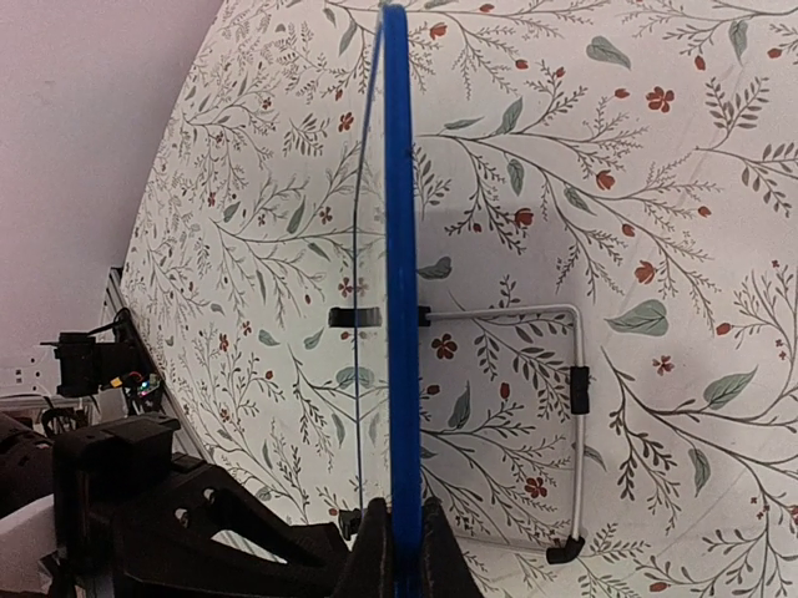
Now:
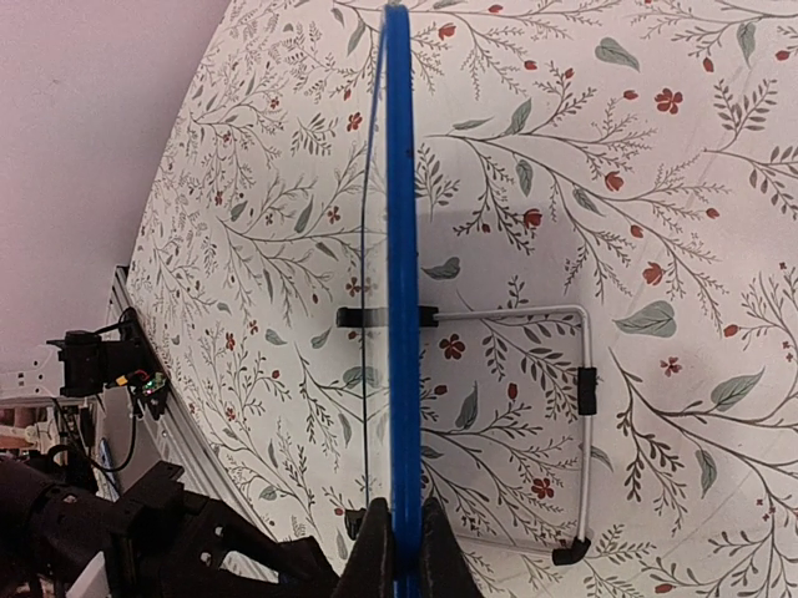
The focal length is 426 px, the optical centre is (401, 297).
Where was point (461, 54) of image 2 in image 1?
[453, 53]
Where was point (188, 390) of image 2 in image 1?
[183, 391]
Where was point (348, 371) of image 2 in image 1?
[341, 372]
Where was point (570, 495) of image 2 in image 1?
[563, 494]
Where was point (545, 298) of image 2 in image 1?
[537, 297]
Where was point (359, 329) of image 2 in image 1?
[352, 329]
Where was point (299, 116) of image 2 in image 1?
[291, 116]
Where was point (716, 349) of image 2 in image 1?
[708, 347]
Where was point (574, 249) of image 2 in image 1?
[565, 248]
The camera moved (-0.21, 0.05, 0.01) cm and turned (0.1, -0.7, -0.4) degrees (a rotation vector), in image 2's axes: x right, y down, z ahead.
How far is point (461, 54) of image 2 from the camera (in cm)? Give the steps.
Same point in image 1: (453, 53)
Lens distortion: too large to triangulate
Depth by eye ≈ 27.0 cm
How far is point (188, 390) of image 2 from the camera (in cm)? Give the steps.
Same point in image 1: (183, 391)
Lens distortion: too large to triangulate
Depth by eye ≈ 46.9 cm
